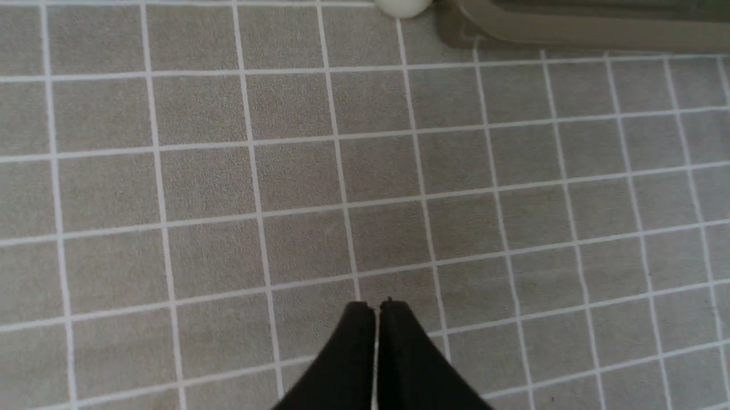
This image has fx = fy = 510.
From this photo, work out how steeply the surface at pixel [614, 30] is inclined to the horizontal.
1°

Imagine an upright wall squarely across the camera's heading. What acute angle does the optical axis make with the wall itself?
16°

